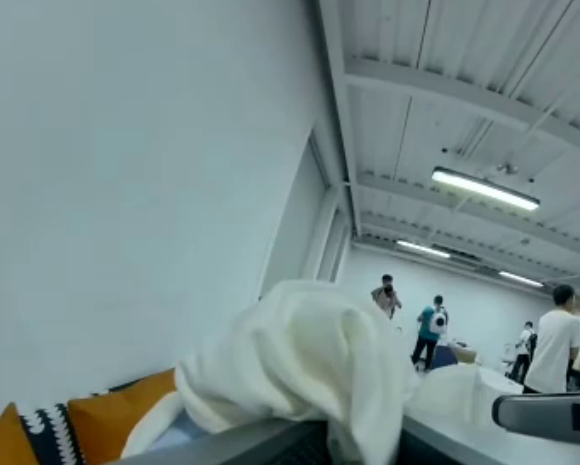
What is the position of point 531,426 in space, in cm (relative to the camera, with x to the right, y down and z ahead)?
(14.4, 11.6, 8.2)

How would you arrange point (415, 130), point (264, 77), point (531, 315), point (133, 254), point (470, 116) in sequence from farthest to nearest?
point (531, 315), point (415, 130), point (470, 116), point (264, 77), point (133, 254)

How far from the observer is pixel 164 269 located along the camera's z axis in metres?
0.983

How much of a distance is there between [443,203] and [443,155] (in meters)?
0.905

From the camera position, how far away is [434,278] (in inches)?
153.55

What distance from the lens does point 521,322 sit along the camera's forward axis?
3.175 metres

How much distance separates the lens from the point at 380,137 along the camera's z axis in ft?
8.880

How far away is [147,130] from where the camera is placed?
807mm

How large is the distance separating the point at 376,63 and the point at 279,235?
5.476ft

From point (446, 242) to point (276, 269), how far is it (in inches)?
116.88

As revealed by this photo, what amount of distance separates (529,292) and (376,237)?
3110mm

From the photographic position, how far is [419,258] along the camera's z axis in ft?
13.371

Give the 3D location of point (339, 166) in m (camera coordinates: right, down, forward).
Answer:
(0.589, -0.845, 3.239)

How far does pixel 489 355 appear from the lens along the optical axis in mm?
3240

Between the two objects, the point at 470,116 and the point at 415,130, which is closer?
the point at 470,116

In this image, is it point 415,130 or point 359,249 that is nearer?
point 415,130

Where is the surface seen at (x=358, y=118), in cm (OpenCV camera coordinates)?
(63.9, -118.8, 256.1)

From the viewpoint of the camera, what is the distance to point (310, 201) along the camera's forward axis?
10.430 ft

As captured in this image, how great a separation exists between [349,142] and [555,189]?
2409 mm

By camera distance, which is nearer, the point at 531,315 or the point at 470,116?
the point at 470,116

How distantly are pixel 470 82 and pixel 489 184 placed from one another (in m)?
1.037

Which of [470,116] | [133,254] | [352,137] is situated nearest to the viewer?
[133,254]

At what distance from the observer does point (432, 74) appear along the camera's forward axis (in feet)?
5.449
